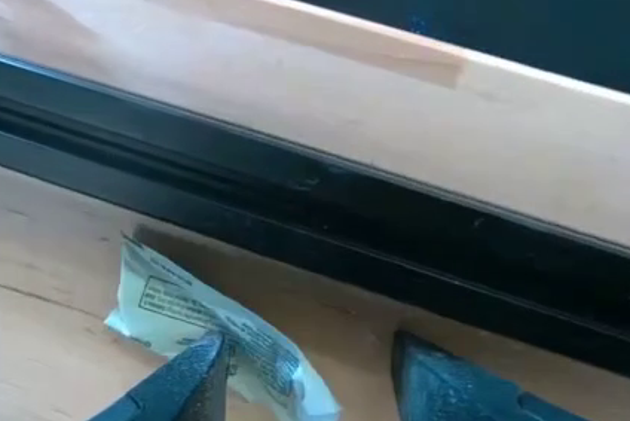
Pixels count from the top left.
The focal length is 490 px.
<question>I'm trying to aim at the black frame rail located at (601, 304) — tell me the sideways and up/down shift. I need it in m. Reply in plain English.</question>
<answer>It needs 0.045 m right and 0.022 m up.</answer>
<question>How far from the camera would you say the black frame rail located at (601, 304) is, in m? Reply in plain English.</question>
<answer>Depth: 0.081 m.</answer>
